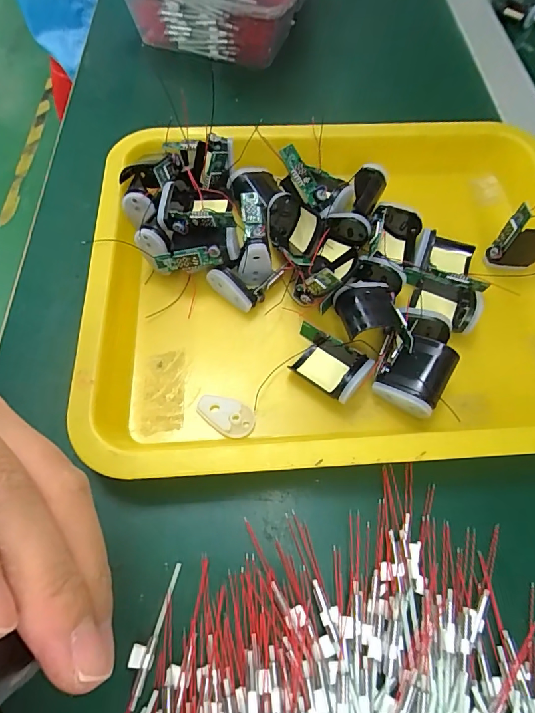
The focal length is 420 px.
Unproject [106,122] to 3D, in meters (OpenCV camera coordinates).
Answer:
(-0.143, -0.209, 0.379)

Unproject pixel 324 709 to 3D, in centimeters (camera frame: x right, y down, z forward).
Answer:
(2.4, 14.6, 17.6)

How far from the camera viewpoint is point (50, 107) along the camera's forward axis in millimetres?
1504

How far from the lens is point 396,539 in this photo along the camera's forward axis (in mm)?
219

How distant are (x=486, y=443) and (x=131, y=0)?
1.586ft

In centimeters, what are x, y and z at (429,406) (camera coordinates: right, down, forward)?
(9.2, 2.8, 24.0)

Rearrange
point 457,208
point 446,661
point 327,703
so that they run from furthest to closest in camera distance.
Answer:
point 457,208
point 446,661
point 327,703

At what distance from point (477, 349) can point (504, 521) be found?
0.346ft

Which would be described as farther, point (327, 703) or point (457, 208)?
point (457, 208)

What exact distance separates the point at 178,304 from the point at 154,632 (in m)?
0.186

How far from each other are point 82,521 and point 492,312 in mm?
276

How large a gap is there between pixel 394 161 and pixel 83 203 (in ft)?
0.808

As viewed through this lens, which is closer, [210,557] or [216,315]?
[210,557]

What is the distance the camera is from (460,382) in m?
0.267

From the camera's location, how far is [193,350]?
0.275 m

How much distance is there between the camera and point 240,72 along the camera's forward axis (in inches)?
17.16

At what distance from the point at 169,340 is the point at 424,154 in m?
0.249

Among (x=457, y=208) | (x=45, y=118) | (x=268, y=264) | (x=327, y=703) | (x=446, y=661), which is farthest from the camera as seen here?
(x=45, y=118)

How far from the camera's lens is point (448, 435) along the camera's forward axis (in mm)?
222

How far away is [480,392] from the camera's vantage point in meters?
0.267

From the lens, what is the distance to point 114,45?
40.5 cm

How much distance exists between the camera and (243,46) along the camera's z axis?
0.403m

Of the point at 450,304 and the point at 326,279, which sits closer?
the point at 326,279
